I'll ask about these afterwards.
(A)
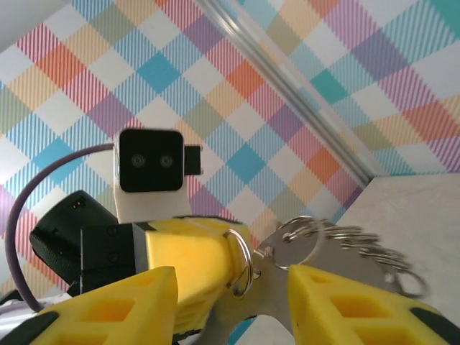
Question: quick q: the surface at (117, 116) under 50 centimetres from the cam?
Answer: No.

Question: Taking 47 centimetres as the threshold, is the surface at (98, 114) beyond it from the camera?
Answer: Yes.

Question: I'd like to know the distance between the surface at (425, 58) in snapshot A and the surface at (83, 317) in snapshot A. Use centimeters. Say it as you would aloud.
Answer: Sixty-two centimetres.

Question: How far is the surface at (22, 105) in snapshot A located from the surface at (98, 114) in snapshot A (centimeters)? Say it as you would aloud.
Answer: Eighteen centimetres.

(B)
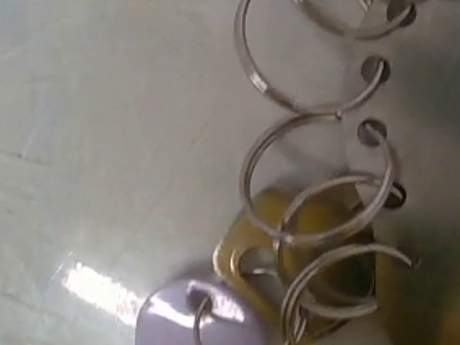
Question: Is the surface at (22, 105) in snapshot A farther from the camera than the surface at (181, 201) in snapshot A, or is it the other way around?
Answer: The surface at (22, 105) in snapshot A.

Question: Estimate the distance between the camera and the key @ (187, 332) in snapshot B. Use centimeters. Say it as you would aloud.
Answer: Eleven centimetres.

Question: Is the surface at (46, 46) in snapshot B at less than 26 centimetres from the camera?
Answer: Yes.

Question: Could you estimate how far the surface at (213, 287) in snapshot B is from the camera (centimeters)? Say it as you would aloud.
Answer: Eleven centimetres.

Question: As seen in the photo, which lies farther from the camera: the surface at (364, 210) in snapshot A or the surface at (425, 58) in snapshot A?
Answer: The surface at (364, 210) in snapshot A.

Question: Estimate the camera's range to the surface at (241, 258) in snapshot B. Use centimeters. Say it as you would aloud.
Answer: Eleven centimetres.

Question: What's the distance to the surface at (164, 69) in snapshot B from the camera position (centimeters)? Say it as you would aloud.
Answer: Eleven centimetres.

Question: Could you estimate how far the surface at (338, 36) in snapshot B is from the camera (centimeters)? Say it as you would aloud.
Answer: Ten centimetres.

